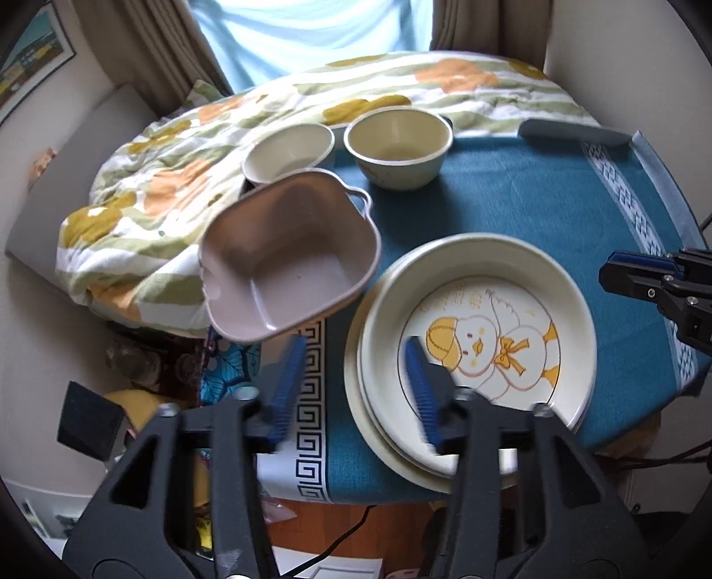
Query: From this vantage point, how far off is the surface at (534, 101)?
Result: Around 63.5 cm.
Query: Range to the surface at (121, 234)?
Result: Around 53.5 cm.
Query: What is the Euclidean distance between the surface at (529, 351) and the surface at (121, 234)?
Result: Around 86.2 cm.
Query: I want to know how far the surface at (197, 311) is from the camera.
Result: Around 53.3 cm.
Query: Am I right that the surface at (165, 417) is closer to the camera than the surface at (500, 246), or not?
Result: Yes.
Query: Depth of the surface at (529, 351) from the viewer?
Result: Around 17.2 cm.
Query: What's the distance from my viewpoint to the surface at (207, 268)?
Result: Around 21.7 cm.
